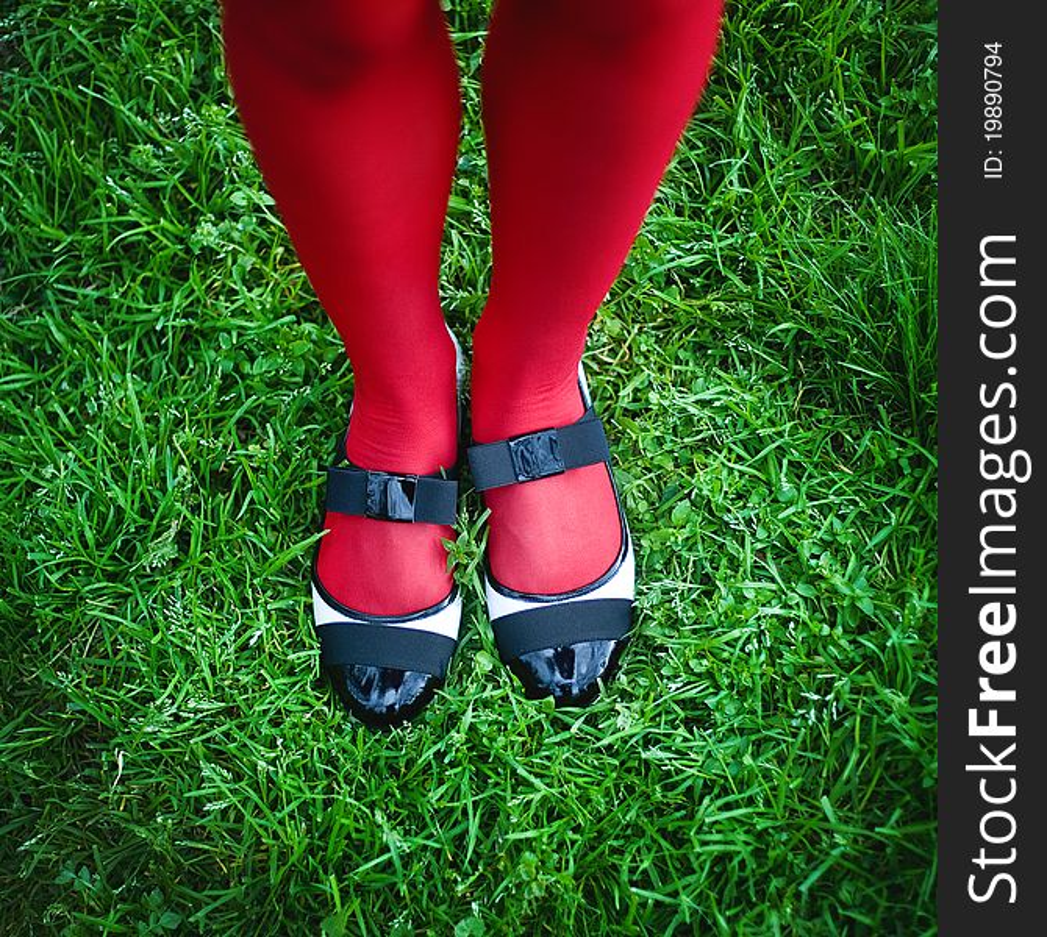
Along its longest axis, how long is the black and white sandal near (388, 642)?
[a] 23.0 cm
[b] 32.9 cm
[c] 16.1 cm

a

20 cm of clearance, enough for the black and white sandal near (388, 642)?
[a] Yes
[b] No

a

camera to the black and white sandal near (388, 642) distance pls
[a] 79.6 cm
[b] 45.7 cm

a

